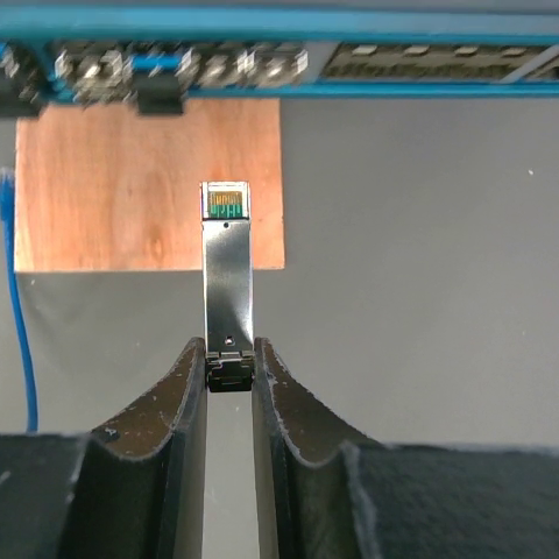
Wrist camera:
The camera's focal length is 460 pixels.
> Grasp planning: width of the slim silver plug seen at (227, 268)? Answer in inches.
0.5 in
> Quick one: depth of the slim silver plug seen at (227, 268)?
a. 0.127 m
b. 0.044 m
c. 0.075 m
a
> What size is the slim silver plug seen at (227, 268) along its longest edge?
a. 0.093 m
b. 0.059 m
b
